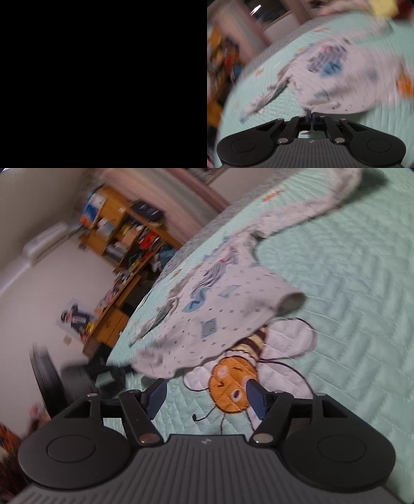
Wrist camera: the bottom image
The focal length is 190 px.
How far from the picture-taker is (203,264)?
0.547m

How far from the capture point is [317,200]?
22.0 cm

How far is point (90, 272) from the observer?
224.5 cm

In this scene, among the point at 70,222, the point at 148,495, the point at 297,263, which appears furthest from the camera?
the point at 70,222

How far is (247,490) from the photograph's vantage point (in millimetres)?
35

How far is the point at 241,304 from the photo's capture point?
0.222 metres

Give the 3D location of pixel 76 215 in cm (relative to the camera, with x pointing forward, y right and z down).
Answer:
(212.9, -215.5, -200.6)

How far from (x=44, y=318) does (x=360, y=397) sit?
247.3cm

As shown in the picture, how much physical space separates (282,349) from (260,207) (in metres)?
0.585

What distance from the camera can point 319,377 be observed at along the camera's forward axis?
0.113 meters

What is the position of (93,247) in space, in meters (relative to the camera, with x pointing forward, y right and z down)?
(2.312, -1.732, -1.352)

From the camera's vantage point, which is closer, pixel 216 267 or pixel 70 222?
pixel 216 267

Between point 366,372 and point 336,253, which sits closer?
point 366,372

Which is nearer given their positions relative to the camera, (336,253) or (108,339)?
(336,253)

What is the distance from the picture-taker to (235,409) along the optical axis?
155 mm

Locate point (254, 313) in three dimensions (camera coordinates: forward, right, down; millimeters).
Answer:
(201, 50, -24)

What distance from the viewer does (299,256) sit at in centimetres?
20.2

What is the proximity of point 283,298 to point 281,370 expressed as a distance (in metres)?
0.071

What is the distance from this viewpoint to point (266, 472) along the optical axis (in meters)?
0.040

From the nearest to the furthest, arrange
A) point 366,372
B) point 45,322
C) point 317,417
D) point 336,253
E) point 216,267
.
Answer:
point 317,417, point 366,372, point 336,253, point 216,267, point 45,322

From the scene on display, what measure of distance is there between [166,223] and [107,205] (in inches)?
34.37

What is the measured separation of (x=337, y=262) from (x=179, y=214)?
2.501 meters

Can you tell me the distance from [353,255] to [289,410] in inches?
6.32
